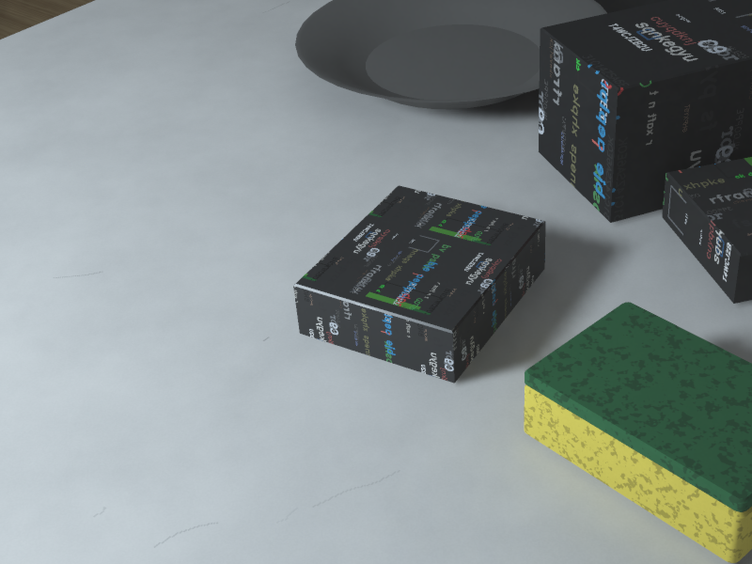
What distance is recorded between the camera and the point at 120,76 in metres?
0.747

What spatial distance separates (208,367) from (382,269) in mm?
85

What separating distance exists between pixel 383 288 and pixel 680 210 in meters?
0.153

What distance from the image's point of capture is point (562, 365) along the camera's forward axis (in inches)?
17.21

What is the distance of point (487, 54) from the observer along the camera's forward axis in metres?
0.724

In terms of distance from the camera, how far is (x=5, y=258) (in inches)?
22.89

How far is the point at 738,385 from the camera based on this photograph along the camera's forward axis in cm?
42.1

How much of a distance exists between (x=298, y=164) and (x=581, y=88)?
0.164 meters

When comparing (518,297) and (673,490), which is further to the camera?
(518,297)

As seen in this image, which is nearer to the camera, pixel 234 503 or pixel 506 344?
pixel 234 503

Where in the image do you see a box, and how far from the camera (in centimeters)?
(422, 281), 49.4 centimeters

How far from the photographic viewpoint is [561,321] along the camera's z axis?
50.9 centimetres

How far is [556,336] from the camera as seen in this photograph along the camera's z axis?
0.502 m

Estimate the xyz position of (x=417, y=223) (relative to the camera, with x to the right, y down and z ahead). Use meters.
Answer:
(0.019, -0.027, 0.531)

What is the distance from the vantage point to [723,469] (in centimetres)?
38.8

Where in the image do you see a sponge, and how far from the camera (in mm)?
[653, 422], 409 mm

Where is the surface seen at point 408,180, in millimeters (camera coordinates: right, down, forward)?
(17, -53, 616)

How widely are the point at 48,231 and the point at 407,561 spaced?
291mm

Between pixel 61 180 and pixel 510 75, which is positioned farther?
pixel 510 75
